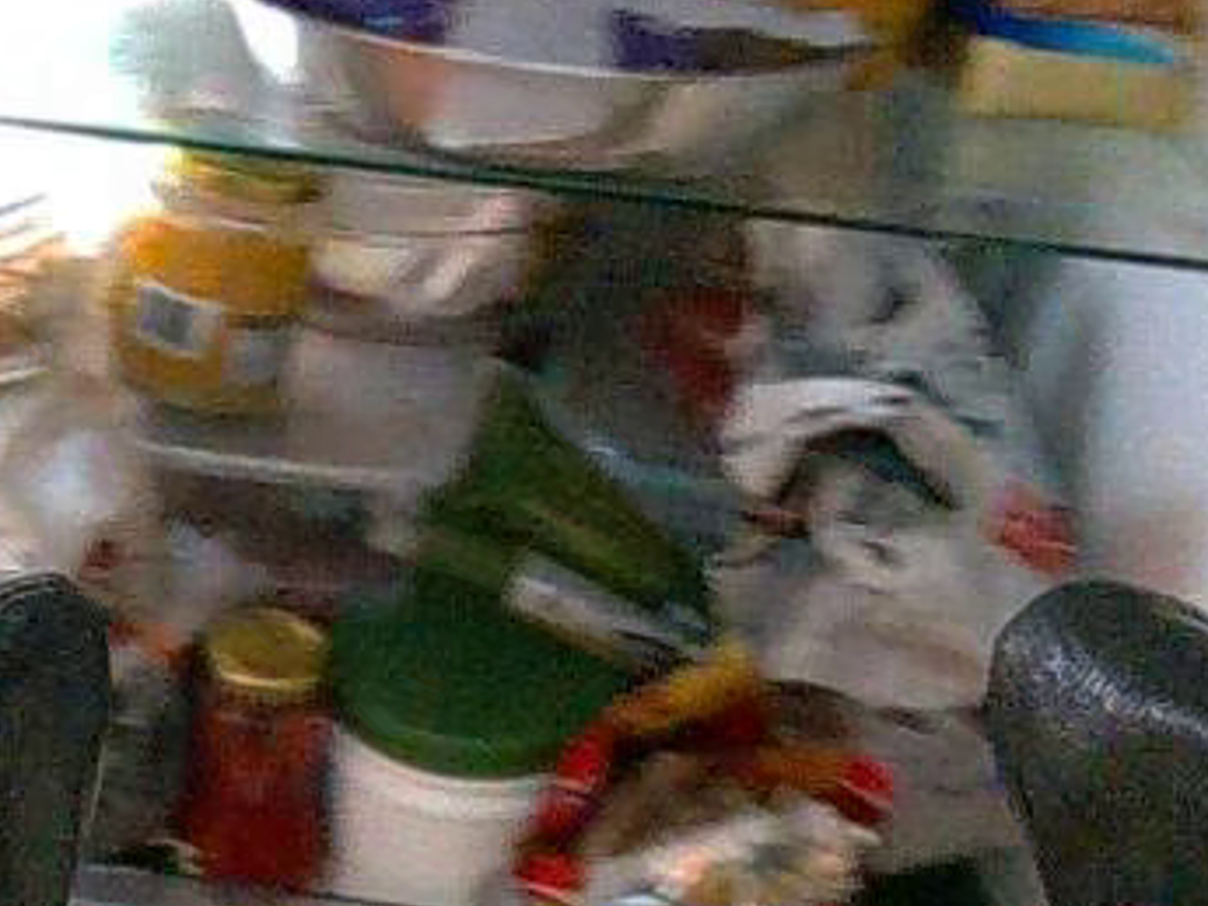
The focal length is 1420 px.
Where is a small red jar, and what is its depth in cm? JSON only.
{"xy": [257, 739], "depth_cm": 45.8}
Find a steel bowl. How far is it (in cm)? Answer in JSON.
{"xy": [495, 99], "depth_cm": 30.5}
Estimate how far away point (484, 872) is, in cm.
47.2
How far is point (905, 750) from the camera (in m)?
0.438
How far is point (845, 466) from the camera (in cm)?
41.7
